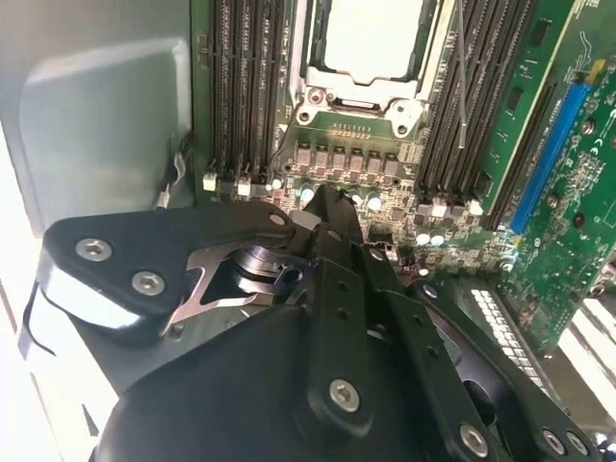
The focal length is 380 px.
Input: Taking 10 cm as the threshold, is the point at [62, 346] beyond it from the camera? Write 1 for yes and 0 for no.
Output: 0
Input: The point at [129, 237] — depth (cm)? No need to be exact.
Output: 8 cm
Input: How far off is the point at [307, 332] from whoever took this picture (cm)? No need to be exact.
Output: 8 cm
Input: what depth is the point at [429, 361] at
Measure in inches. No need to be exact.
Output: 3 in
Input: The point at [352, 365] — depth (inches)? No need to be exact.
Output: 3 in
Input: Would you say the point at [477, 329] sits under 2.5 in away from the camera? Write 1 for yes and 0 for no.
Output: 0
